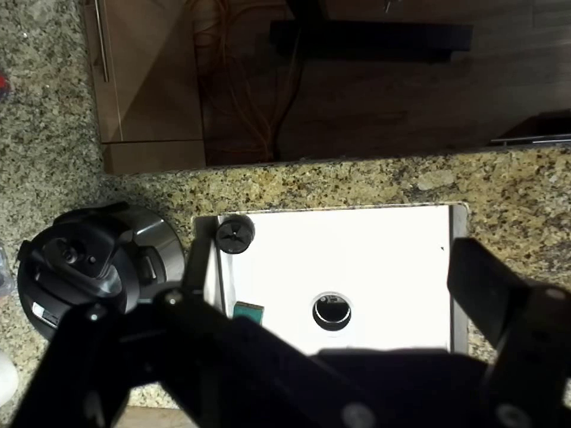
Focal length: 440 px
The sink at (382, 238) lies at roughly 980 mm from the camera.
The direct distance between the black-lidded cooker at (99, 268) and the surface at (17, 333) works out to 535 mm.
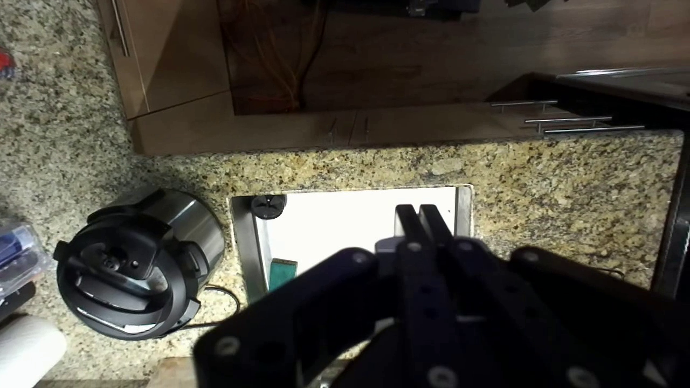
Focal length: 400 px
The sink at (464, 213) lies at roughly 897 mm from the camera.
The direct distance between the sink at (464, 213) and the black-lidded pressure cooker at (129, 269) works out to 673 mm.
